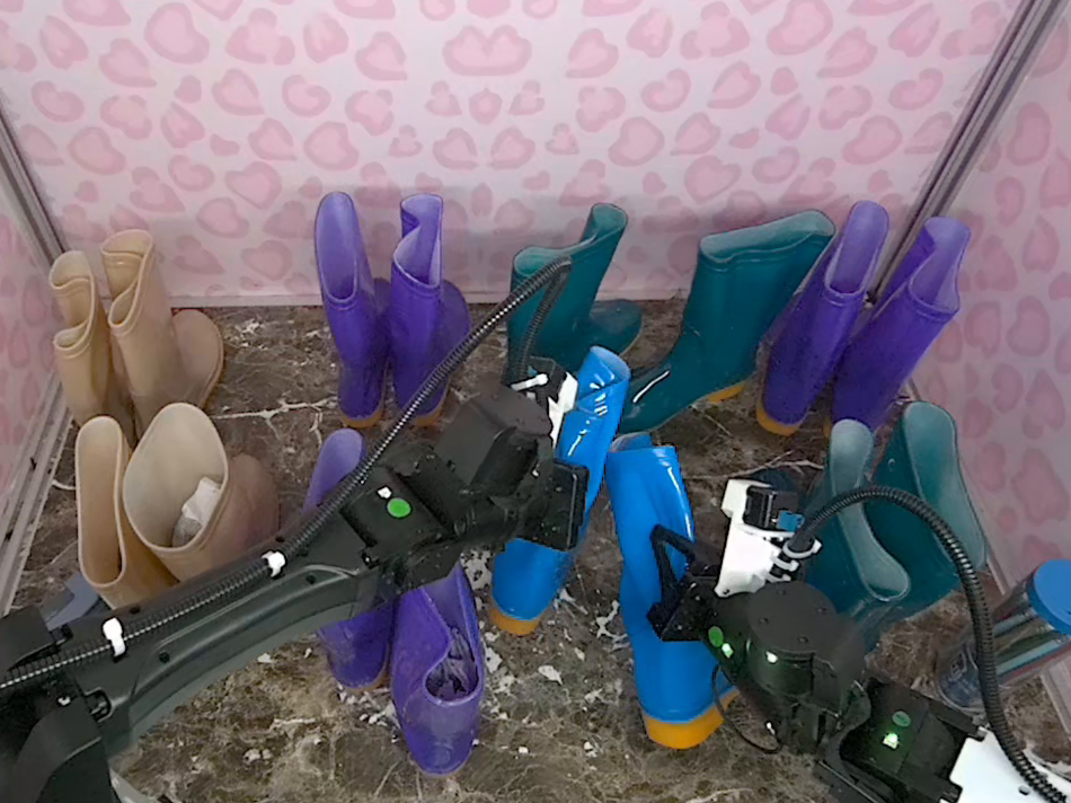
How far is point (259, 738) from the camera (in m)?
0.848
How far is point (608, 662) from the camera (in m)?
0.892
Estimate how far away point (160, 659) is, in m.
0.449
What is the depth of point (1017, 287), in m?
1.005
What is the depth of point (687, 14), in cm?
95.4
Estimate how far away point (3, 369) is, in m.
1.092
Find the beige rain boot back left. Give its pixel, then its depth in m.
(71, 276), 0.901 m
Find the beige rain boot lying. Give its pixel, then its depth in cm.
(98, 437), 77.7 cm
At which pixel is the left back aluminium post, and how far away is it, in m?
(21, 241), 1.134 m
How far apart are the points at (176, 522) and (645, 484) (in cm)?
44.0
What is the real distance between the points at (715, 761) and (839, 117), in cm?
77.0
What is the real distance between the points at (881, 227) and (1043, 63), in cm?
26.9
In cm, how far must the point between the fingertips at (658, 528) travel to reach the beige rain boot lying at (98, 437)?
51.9
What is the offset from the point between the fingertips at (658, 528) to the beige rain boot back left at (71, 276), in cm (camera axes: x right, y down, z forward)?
-59.2, -24.3, 13.8
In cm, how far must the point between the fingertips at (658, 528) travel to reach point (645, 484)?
4.6
